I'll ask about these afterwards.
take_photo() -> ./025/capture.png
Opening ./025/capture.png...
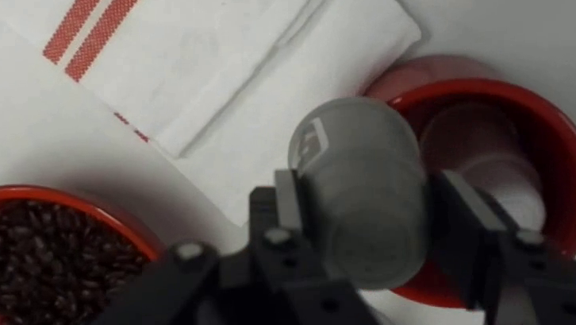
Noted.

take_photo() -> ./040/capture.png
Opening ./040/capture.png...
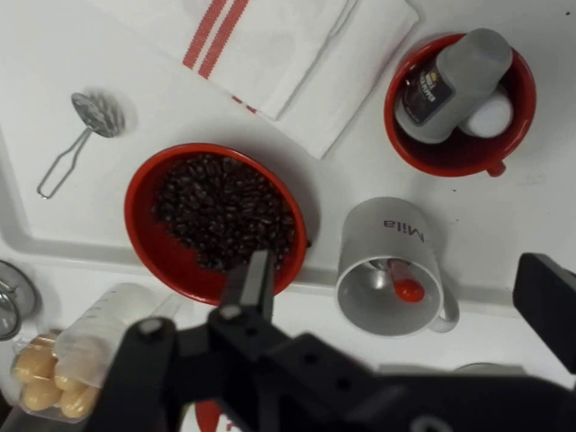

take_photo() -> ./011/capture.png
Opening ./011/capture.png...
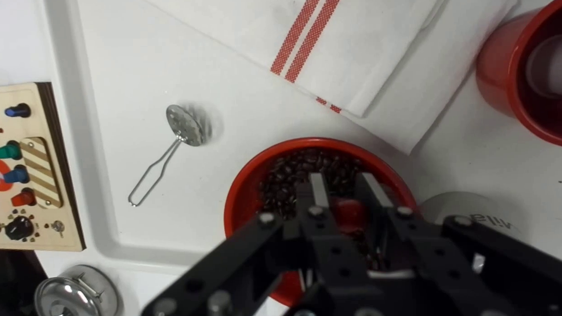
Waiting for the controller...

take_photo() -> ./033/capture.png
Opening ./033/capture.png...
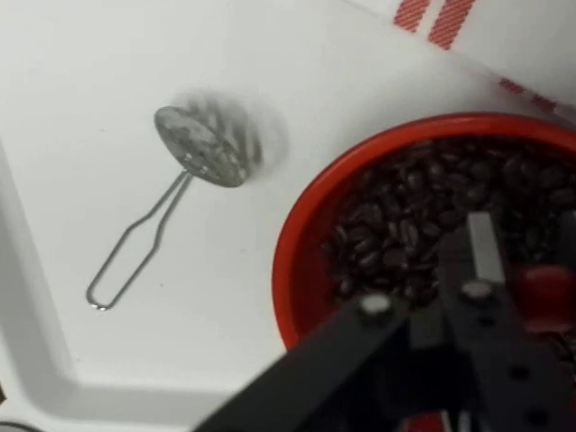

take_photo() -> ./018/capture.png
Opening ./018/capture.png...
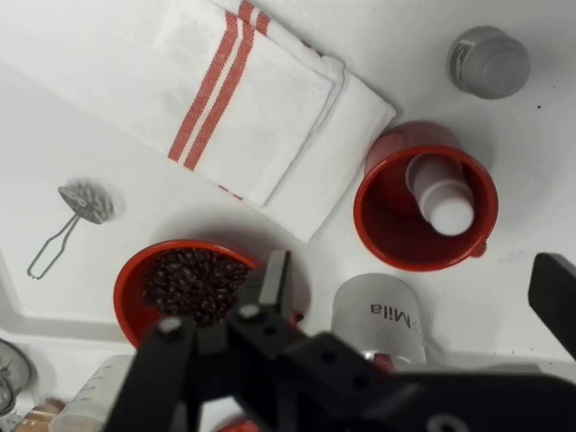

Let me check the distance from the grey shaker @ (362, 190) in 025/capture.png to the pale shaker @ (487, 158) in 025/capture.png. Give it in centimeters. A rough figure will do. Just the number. 10
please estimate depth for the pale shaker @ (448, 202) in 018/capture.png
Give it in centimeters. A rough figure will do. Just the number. 28
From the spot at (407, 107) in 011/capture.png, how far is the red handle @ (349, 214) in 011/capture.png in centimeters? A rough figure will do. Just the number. 16
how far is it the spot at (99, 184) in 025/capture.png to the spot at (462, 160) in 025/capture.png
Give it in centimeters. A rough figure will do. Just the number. 20
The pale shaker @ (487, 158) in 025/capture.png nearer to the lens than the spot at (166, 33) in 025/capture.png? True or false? true
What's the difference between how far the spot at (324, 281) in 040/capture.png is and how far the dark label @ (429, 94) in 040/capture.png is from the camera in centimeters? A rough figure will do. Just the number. 18
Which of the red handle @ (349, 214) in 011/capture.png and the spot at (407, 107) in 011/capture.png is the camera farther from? spot at (407, 107) in 011/capture.png
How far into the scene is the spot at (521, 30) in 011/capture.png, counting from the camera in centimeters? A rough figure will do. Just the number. 20
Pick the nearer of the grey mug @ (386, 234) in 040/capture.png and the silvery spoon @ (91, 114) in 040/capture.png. grey mug
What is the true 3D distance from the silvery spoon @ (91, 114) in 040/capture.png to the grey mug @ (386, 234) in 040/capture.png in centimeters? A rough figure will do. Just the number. 28
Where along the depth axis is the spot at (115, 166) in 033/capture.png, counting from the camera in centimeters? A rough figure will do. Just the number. 34
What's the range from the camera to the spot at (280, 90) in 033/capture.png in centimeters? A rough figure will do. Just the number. 30
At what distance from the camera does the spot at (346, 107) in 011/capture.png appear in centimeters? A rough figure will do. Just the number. 29
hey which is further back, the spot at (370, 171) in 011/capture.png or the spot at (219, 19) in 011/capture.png spot at (219, 19) in 011/capture.png
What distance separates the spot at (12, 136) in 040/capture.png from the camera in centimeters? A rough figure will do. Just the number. 45
